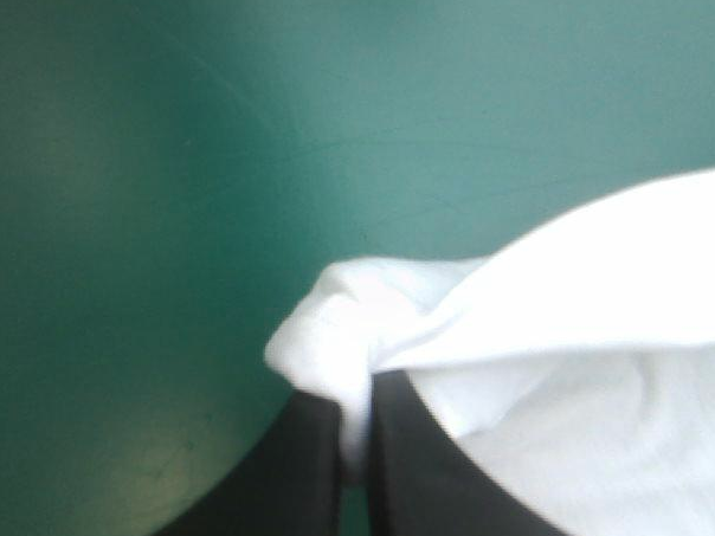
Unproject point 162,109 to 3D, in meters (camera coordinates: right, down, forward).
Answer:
(-0.096, -0.078, 0.286)

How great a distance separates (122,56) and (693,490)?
1.051 feet

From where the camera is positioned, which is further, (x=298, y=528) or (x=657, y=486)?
(x=657, y=486)

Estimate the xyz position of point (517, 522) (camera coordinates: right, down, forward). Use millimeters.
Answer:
(17, 28, 65)

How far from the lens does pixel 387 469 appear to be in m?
0.078

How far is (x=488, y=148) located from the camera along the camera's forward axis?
271 millimetres

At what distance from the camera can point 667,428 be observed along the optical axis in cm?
24.0

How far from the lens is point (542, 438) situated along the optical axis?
0.789ft

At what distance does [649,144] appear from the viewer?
10.48 inches

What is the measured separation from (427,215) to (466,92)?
0.063 metres

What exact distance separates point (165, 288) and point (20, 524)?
119mm

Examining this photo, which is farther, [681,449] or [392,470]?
[681,449]

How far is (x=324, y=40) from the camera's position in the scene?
28.5cm

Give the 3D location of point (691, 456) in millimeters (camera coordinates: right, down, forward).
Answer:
(132, 74, 238)

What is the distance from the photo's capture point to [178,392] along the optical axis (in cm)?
26.8

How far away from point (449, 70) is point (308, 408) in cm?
22.6

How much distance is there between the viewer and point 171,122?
0.285 meters

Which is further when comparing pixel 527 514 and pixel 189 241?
pixel 189 241

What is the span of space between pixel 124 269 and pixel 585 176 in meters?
0.218

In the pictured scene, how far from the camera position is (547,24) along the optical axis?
278 mm
